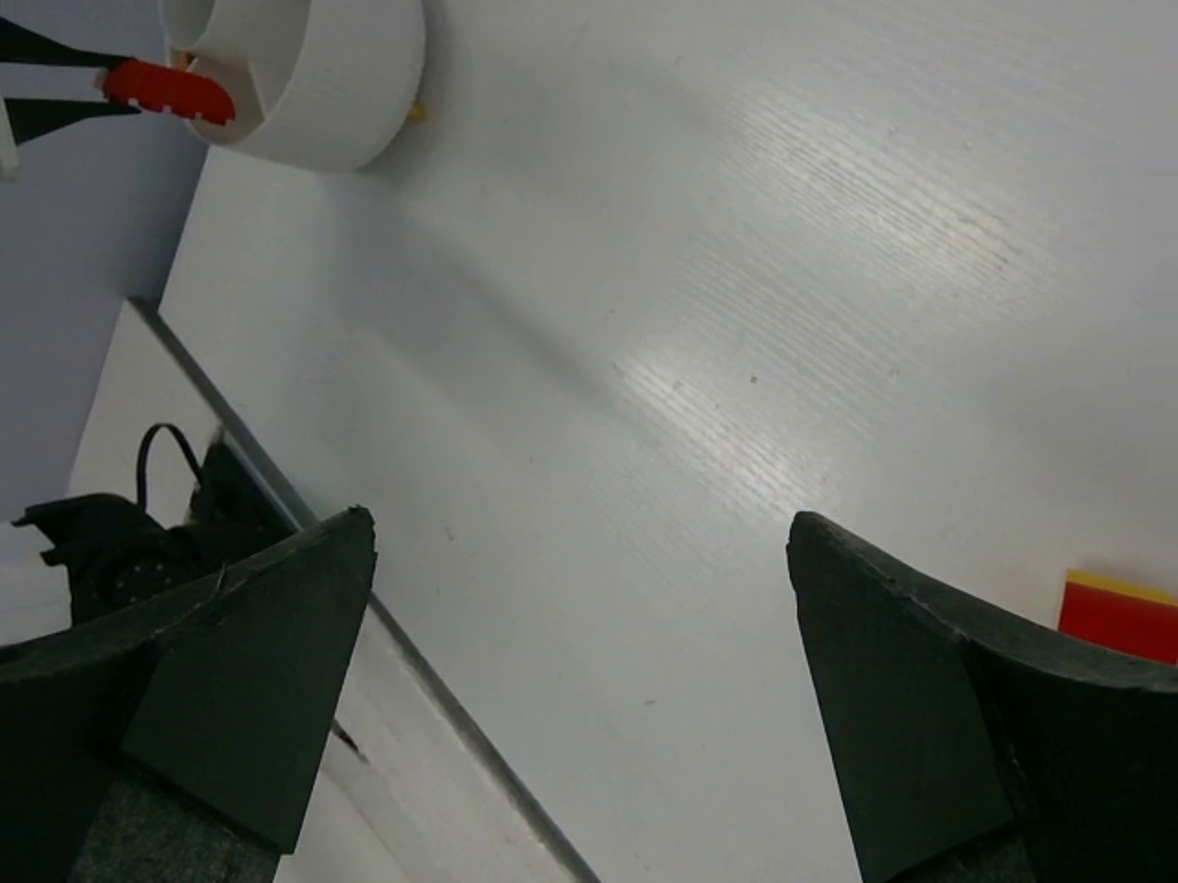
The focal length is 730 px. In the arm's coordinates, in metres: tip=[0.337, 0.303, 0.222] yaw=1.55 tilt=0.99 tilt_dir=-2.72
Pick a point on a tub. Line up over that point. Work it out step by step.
Tub: pixel (304, 76)
Where the gripper would land: (852, 472)
Error right in the picture ≈ -0.252 m
Error up in the picture ≈ 0.204 m
Picture right, in the arm's axes = (cos(yaw), sin(yaw)) = (cos(1.55), sin(1.55)) = (0.021, 1.000)
Picture up, in the arm's axes = (-sin(yaw), cos(yaw)) = (-1.000, 0.021)
Move = error right · picture right + error up · picture up = -0.252 · (0.021, 1.000) + 0.204 · (-1.000, 0.021) = (-0.209, -0.248) m
Target = tip + move = (0.337, 0.303) + (-0.209, -0.248) = (0.128, 0.055) m
Length of the move = √((-0.209)² + (-0.248)²) = 0.324 m
Already lined up (within 0.02 m)? 0.324 ≥ 0.02, so no
